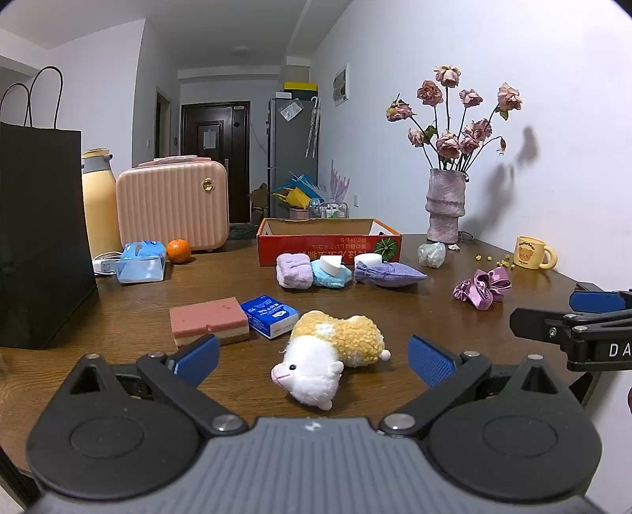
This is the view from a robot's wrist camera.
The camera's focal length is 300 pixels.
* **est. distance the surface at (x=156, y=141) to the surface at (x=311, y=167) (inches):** 86.2
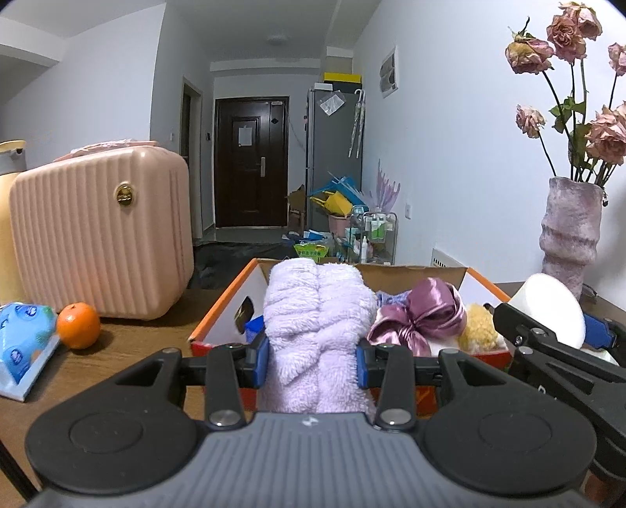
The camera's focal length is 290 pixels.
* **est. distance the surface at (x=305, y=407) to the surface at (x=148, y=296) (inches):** 11.9
